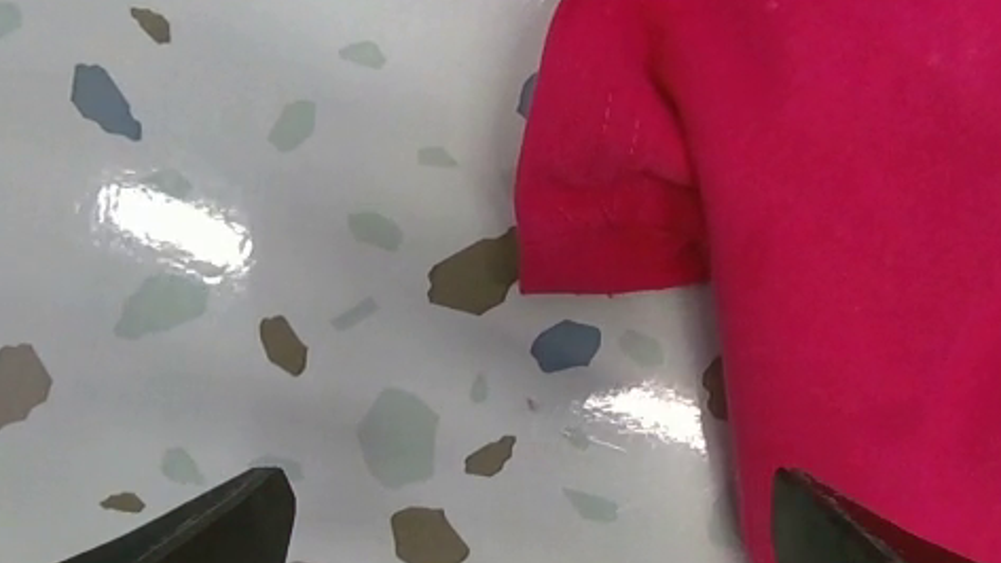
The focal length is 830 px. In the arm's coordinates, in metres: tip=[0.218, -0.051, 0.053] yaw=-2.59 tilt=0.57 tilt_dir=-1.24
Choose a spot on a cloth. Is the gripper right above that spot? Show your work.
Cloth: pixel (904, 81)
Spot straight below the gripper: (508, 402)
Gap right in the image ≈ 0.086 m
Gap up in the image ≈ 0.071 m
Image right, in the arm's axes = (cos(yaw), sin(yaw)) = (cos(-2.59), sin(-2.59)) = (-0.852, -0.524)
Image up, in the arm's axes = (-sin(yaw), cos(yaw)) = (0.524, -0.852)
Move = gap right × image right + gap up × image up = 0.086 × (-0.852, -0.524) + 0.071 × (0.524, -0.852) = (-0.036, -0.106) m
Goal = tip + move = (0.218, -0.051) + (-0.036, -0.106) = (0.182, -0.157) m
Distance to move = √((-0.036)² + (-0.106)²) = 0.112 m
Lined up (within 0.02 m)? 0.112 ≥ 0.02, so no
